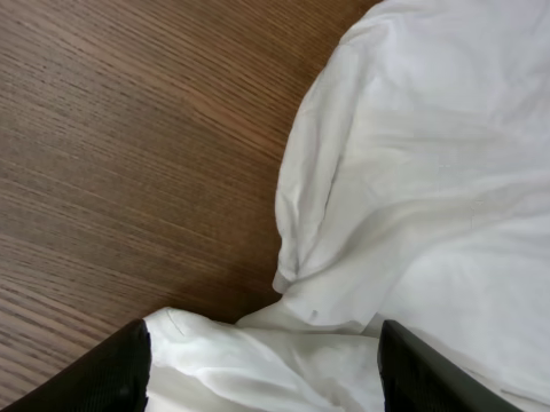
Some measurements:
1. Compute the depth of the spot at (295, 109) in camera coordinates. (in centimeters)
It's about 21 centimeters away.
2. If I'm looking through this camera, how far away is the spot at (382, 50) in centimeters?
Looks like 21 centimeters.
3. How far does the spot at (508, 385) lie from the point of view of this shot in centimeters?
I'd estimate 26 centimeters.
